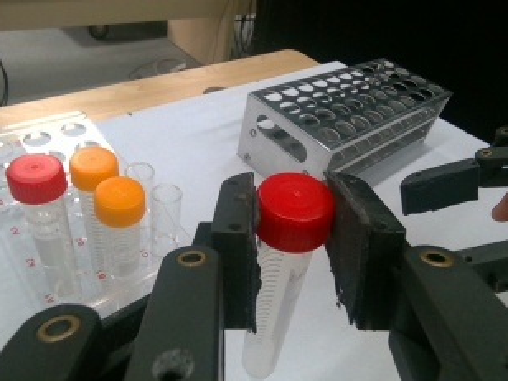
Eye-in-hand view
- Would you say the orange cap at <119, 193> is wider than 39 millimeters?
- No.
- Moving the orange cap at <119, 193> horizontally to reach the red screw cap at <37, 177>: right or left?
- Left.
